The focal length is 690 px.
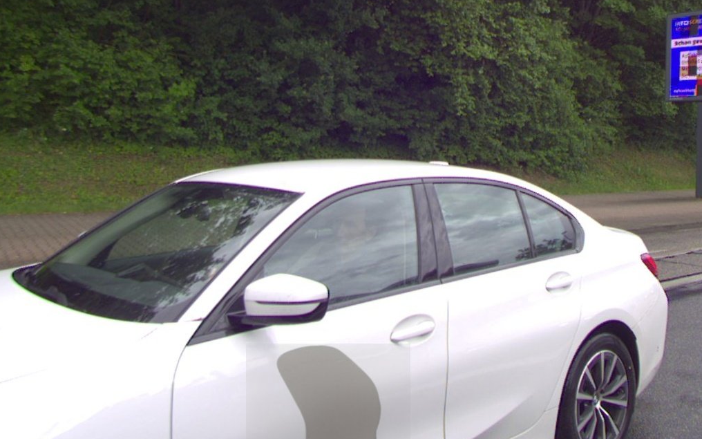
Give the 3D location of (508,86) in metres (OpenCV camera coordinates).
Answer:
(5.13, -4.14, 21.76)

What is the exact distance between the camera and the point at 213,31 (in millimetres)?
16731

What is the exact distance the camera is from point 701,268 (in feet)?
29.6

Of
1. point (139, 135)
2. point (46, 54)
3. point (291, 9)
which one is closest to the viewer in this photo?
point (46, 54)

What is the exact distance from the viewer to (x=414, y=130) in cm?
2018

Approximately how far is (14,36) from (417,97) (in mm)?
11561

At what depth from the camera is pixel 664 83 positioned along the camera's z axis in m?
26.3

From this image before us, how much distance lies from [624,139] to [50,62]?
22703 millimetres

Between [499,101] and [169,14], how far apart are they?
10610 millimetres

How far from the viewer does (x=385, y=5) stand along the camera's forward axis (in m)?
18.0

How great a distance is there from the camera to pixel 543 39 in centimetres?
2137

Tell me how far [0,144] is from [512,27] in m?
13.2

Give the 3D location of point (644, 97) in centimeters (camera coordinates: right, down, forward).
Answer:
(1173, -466, 2644)

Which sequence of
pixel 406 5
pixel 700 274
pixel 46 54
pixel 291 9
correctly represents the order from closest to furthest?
pixel 700 274 → pixel 46 54 → pixel 406 5 → pixel 291 9

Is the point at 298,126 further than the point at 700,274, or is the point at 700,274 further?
the point at 298,126

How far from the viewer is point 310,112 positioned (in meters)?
17.9

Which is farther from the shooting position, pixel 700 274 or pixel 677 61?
pixel 677 61

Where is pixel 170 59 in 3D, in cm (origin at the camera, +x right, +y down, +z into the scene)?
(-455, -392, 1735)

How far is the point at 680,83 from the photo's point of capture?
21.3 meters

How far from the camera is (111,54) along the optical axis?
15.7 metres

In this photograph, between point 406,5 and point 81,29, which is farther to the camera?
point 406,5

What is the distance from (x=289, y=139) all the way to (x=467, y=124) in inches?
248

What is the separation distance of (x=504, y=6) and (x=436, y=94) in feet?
10.1
